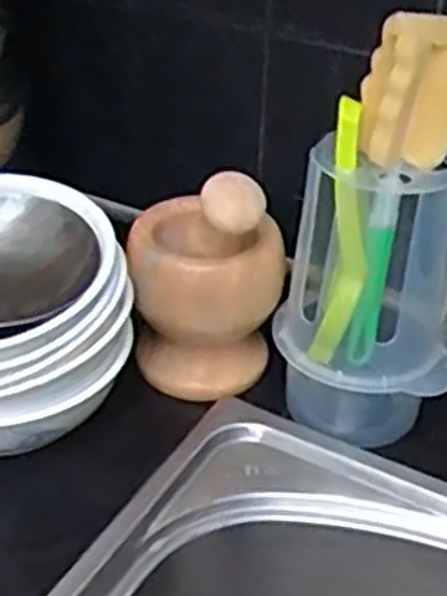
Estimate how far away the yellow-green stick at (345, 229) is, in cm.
53.1
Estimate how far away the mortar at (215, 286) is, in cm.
60.1
